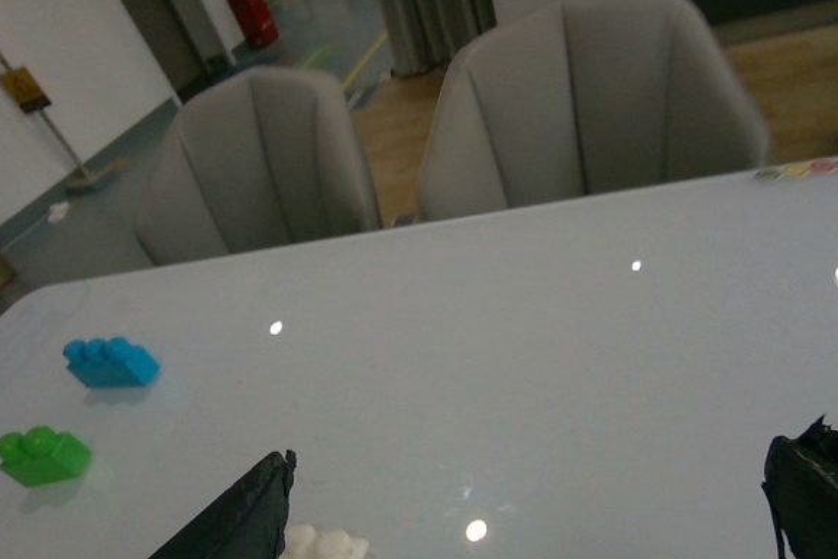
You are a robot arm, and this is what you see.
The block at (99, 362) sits 26.2 inches from the camera.
